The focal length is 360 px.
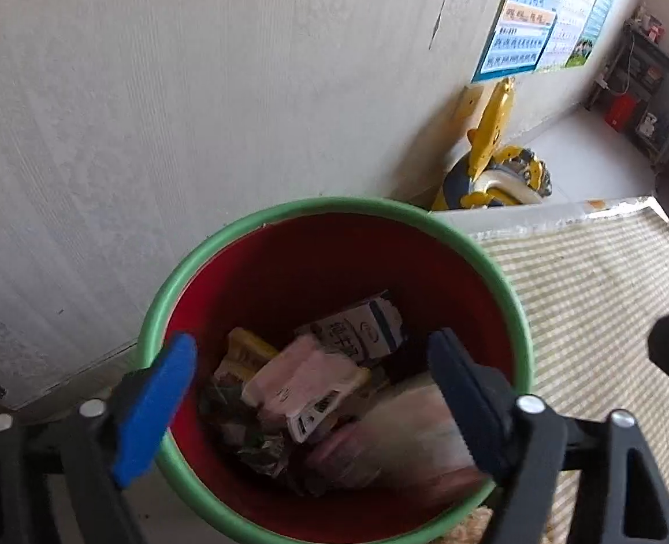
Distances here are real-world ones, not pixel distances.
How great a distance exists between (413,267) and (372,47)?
0.297 m

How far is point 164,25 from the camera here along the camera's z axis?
0.212 meters

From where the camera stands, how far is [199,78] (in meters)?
0.277

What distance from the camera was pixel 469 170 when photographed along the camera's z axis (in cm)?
73.8

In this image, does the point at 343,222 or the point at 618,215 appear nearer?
the point at 343,222

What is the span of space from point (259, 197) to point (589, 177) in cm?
153.6

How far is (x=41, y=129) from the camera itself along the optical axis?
20.2cm

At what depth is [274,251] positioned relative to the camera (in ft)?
0.894

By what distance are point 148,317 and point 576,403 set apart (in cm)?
31.9

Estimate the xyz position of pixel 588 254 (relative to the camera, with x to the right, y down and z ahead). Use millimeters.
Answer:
(282, -12, 321)

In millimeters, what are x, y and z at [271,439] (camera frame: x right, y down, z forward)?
(-51, 143, 275)

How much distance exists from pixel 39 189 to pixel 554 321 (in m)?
0.481

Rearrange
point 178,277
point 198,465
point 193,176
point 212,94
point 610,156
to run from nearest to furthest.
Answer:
point 198,465 < point 178,277 < point 212,94 < point 193,176 < point 610,156

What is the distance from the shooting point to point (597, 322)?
10.85 inches

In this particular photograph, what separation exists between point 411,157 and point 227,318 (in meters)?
0.537

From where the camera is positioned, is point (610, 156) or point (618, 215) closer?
point (618, 215)

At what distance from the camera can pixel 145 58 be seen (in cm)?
22.5

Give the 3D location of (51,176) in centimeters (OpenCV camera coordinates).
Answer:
(-25.8, -8.2, 24.1)

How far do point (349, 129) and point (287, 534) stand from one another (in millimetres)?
489

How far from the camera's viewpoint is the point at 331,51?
351 mm

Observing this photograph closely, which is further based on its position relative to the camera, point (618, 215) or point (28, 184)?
point (618, 215)

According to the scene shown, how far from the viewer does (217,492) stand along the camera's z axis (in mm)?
152

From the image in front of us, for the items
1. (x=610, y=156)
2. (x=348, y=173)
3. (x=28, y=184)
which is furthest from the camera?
(x=610, y=156)
